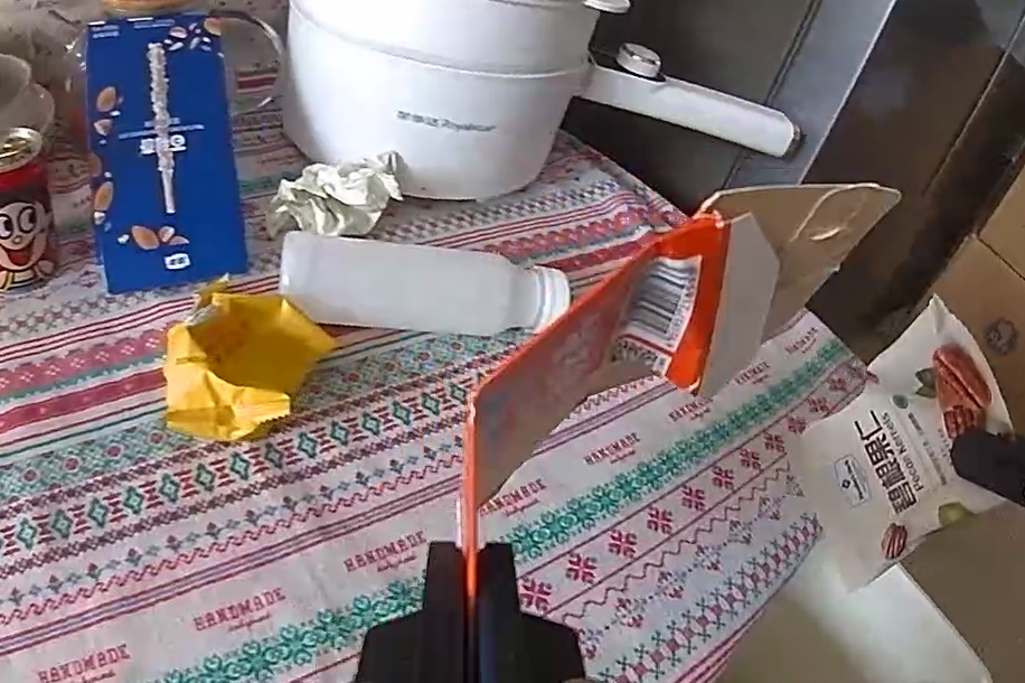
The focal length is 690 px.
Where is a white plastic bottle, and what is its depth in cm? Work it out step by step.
Position in the image: (410, 287)
Edge pixels: (419, 332), (428, 245)
Apparent size = √((428 - 419)² + (332 - 245)²) = 87 px
True size ≈ 4.7 cm
Distance from the camera = focal length · true size / apparent size = 690 · 4.7 / 87 = 37.3 cm
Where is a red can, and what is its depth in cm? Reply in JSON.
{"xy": [9, 208], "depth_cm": 29.7}
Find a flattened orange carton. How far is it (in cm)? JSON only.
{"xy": [589, 348], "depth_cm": 13.2}
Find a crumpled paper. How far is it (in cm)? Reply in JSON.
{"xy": [337, 197], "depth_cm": 39.7}
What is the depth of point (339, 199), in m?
0.398
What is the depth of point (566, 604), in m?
0.299
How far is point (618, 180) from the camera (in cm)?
57.2
